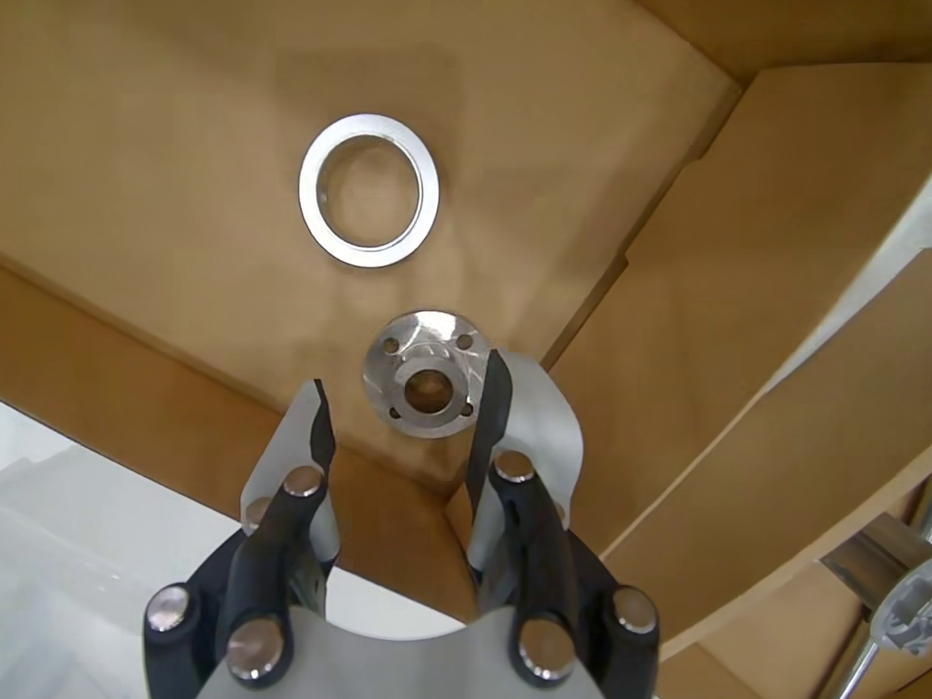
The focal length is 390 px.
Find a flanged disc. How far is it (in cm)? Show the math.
Pixel: (422, 387)
Opposite edges: (412, 435), (435, 311)
Size in the image = sqrt((435 - 412)^2 + (435 - 311)^2) = 126 px
Physical size: about 5.8 cm
Distance from the camera = focal length * physical size / size in the image = 390 * 5.8 / 126 = 18.0 cm
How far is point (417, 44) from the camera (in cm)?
13.9
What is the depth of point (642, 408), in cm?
13.2
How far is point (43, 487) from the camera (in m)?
0.219
